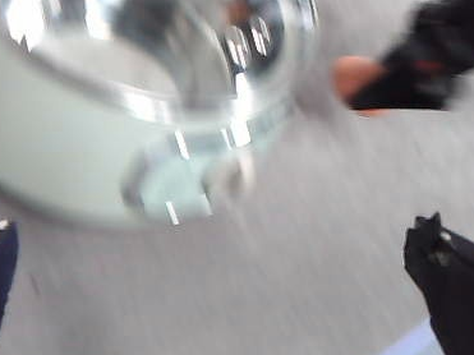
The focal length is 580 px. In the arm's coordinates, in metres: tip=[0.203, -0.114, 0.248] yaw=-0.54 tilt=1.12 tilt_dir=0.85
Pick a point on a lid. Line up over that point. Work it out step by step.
Lid: at (184, 12)
Where the gripper would land: below the picture
Offset right in the picture ≈ 0.037 m
Offset up in the picture ≈ 0.308 m
Picture right, in the arm's axes = (cos(yaw), sin(yaw)) = (cos(-0.54), sin(-0.54)) = (0.858, -0.514)
Picture up, in the arm's axes = (-sin(yaw), cos(yaw)) = (0.514, 0.858)
Move = offset right * picture right + offset up * picture up = 0.037 * (0.858, -0.514) + 0.308 * (0.514, 0.858) = (0.190, 0.245) m
Goal = tip + move = (0.203, -0.114) + (0.190, 0.245) = (0.393, 0.131) m
Length of the move = sqrt(0.190^2 + 0.245^2) = 0.310 m
Already lined up (within 0.02 m)? 0.310 >= 0.02, so no
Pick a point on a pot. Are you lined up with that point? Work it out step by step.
Pot: at (110, 45)
Where the gripper would land: below the picture
Offset right in the picture ≈ -0.012 m
Offset up in the picture ≈ 0.303 m
Picture right, in the arm's axes = (cos(yaw), sin(yaw)) = (cos(-0.54), sin(-0.54)) = (0.858, -0.514)
Picture up, in the arm's axes = (-sin(yaw), cos(yaw)) = (0.514, 0.858)
Move = offset right * picture right + offset up * picture up = -0.012 * (0.858, -0.514) + 0.303 * (0.514, 0.858) = (0.145, 0.266) m
Goal = tip + move = (0.203, -0.114) + (0.145, 0.266) = (0.348, 0.152) m
Length of the move = sqrt(0.145^2 + 0.266^2) = 0.303 m
Lined up (within 0.02 m)? 0.303 >= 0.02, so no
